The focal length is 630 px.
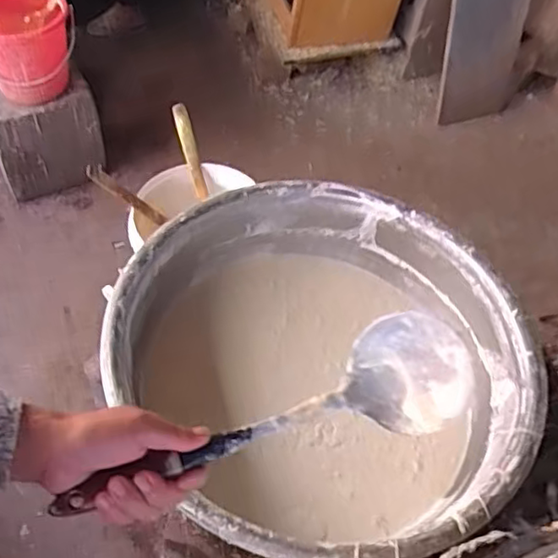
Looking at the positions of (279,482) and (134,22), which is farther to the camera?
(134,22)

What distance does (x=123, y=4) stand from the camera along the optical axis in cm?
231.3

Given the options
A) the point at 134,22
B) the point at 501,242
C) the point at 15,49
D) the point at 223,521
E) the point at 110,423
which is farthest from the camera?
the point at 134,22

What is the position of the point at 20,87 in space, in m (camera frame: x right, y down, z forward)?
(-0.649, -0.480, 1.549)

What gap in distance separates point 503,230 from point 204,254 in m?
1.303

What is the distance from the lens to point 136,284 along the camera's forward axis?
0.872 m

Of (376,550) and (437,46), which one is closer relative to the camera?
(376,550)

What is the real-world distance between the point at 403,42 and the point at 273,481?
1893 mm

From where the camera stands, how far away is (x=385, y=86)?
2.379 meters

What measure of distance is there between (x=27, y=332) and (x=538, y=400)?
1.200 m

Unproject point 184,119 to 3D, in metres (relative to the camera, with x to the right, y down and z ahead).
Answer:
(-0.180, -0.300, 1.198)

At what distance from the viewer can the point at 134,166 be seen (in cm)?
196.2

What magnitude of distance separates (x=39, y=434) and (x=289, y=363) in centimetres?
62.2

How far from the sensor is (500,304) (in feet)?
3.080

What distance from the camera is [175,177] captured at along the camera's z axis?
1.214 metres

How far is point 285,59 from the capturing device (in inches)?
88.39

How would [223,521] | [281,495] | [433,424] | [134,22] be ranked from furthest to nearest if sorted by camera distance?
[134,22], [281,495], [223,521], [433,424]

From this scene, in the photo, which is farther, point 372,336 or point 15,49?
point 15,49

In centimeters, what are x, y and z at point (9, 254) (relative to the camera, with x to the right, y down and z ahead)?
(-76.6, -7.2, 172.3)

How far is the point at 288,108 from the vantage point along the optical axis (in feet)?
7.451

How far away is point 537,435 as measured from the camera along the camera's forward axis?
32.06 inches

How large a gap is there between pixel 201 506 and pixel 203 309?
1.264 feet

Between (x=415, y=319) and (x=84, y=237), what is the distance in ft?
4.680
